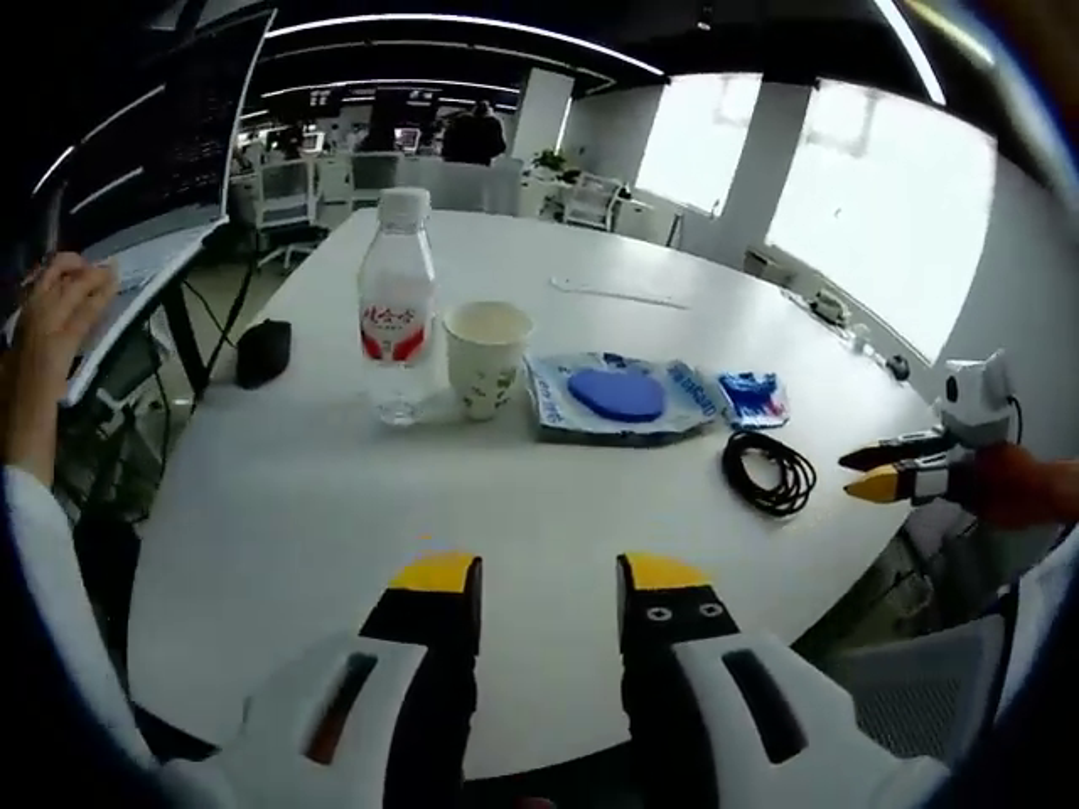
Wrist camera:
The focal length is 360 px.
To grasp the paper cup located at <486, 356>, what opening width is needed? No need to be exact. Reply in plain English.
The true width of the paper cup located at <486, 356> is 55mm.
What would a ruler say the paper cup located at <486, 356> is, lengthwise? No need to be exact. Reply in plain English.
Based on the photo, the length of the paper cup located at <486, 356> is estimated at 98mm.
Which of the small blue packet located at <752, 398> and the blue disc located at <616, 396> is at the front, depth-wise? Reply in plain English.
Of the small blue packet located at <752, 398> and the blue disc located at <616, 396>, the shallower in depth is the blue disc.
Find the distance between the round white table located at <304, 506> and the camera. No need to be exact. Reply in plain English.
The distance between the lens and the round white table located at <304, 506> is 187mm.
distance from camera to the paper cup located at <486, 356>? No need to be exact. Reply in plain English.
The paper cup located at <486, 356> lies at roughly 244mm from the camera.
